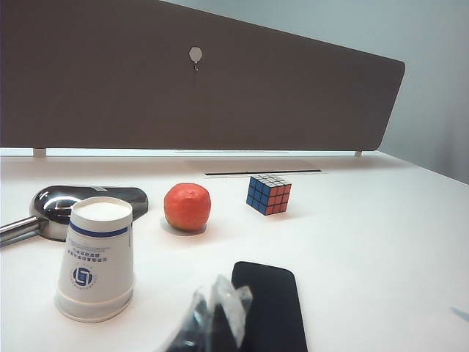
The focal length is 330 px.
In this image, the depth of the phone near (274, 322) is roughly 13.7 inches.
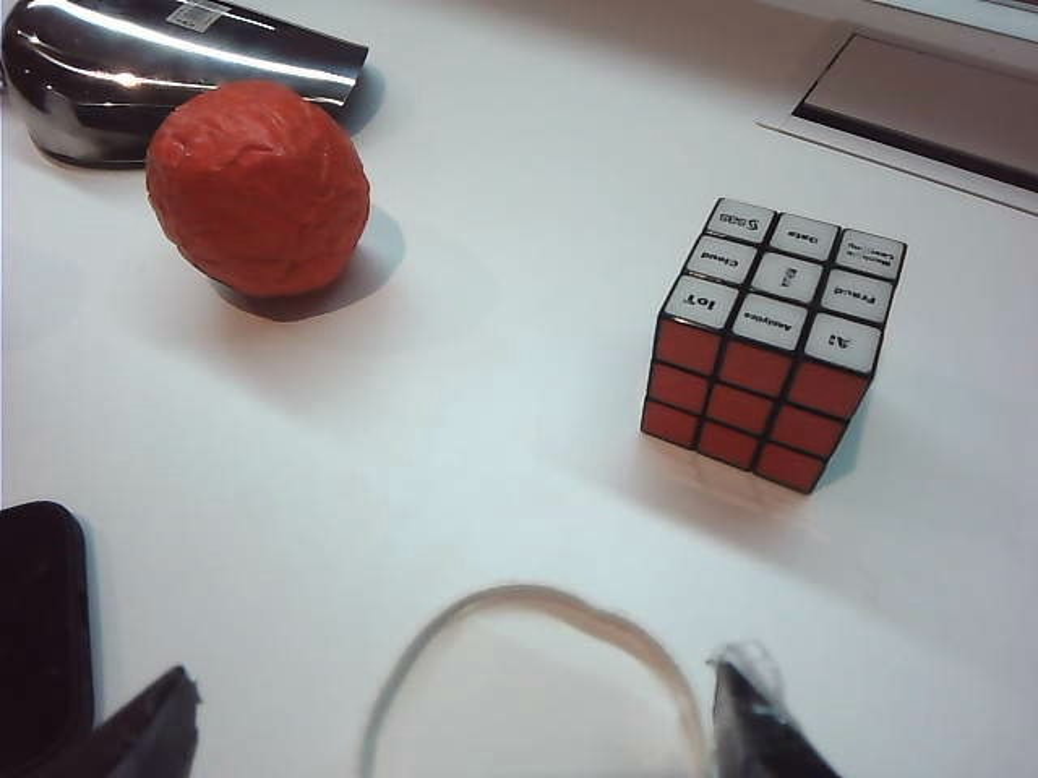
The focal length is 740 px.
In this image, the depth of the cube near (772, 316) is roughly 7.9 inches.
